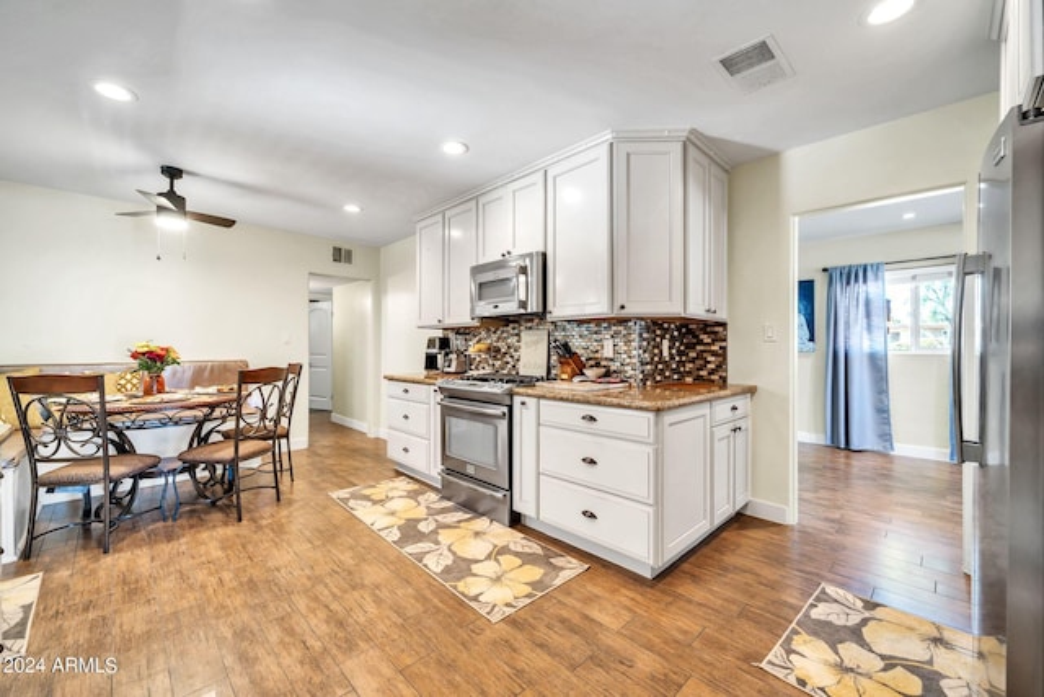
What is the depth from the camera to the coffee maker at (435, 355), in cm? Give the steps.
Edge pixels: (437, 336), (437, 371)
True size across the view ≈ 36.0 cm
Size in pixels = 371 − 336 = 35 px
Focal length ≈ 420 px
Depth = focal length × true size ÷ size in pixels = 420 × 36.0 ÷ 35 = 432.0 cm
